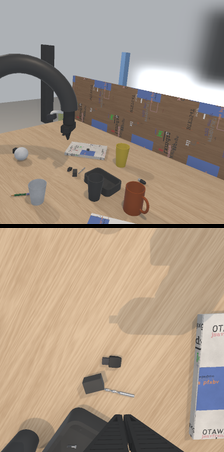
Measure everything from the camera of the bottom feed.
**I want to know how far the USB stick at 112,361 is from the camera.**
0.258 metres

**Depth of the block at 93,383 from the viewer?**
0.250 metres

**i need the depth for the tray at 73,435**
0.291 metres

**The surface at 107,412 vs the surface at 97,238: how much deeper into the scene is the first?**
0.058 metres

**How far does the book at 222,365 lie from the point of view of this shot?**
0.263 metres

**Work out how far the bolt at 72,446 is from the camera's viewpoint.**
0.291 metres

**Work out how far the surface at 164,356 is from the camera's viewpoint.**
0.271 metres

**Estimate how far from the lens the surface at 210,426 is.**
0.285 metres

